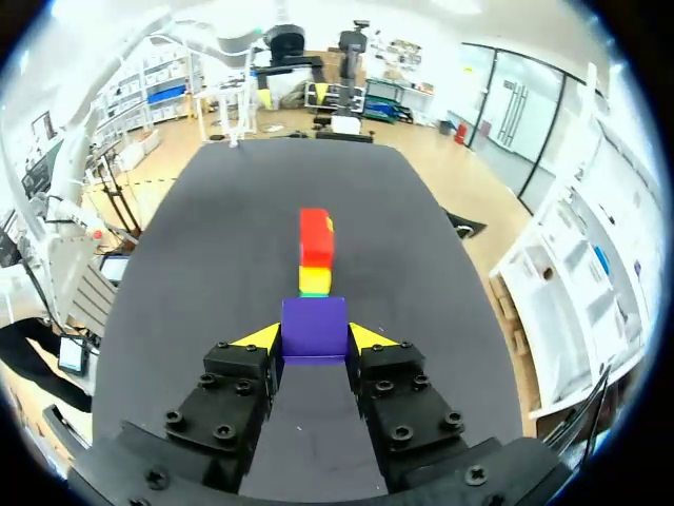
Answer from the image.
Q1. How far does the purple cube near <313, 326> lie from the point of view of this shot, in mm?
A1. The depth is 106 mm.

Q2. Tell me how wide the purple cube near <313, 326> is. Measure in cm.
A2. I'd estimate 3.3 cm.

